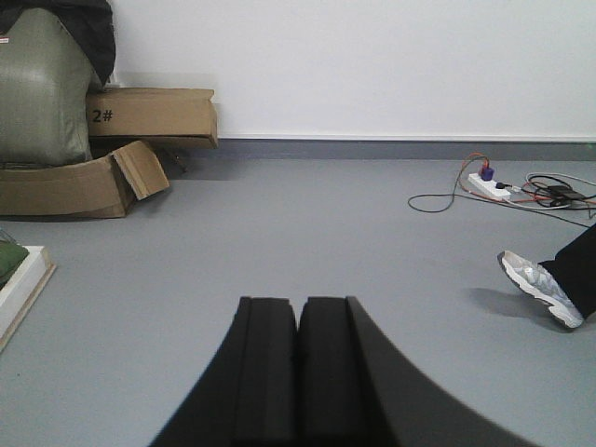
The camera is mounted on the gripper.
The estimated depth of the grey floor at <307, 241> from the camera is 1.72 m.
The estimated depth of the spot at <487, 202> from the camera is 2.00 m.
The estimated depth of the spot at <94, 419> from the camera is 1.09 m.
